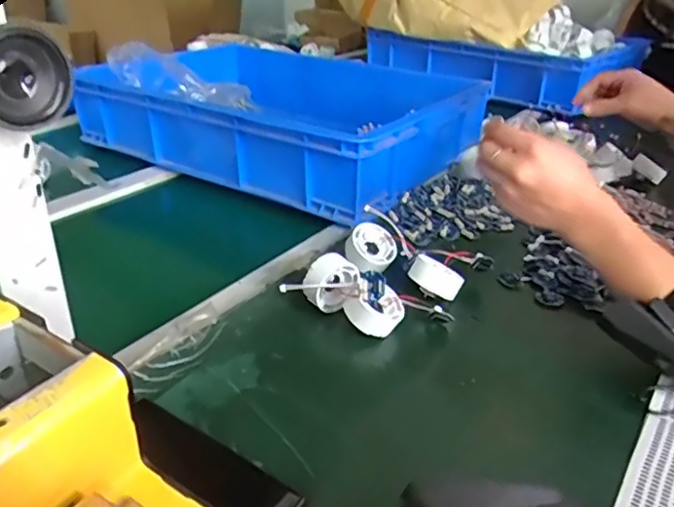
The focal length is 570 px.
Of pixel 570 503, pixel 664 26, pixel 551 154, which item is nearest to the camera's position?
pixel 570 503

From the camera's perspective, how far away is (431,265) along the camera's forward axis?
58.9 cm

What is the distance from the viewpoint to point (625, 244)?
512mm

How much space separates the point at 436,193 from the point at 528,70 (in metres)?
0.615

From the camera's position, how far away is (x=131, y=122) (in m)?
0.887

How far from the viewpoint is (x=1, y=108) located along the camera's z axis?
295 mm

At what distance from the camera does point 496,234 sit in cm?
74.1

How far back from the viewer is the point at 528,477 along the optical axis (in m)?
0.425

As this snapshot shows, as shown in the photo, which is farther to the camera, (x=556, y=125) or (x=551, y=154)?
(x=556, y=125)

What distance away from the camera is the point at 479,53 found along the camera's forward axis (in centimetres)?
129.4

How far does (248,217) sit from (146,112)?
0.221 m

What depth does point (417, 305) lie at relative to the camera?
56.0cm

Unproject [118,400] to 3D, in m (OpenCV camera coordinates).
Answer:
(-0.106, 0.071, 0.274)

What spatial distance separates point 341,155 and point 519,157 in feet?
0.734

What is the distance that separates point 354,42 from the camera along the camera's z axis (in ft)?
5.994

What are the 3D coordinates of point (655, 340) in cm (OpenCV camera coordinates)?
(25.8, 7.1, 45.9)

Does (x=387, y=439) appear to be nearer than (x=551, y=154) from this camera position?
Yes

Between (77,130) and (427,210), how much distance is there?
641 millimetres

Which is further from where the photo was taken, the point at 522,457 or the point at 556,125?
the point at 556,125

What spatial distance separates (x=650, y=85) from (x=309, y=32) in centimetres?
139.9

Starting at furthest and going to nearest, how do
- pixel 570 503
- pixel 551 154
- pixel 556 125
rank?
pixel 556 125 → pixel 551 154 → pixel 570 503

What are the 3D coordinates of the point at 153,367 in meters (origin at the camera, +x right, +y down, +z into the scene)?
(-0.153, 0.094, 0.471)

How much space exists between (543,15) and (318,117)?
62.4 cm
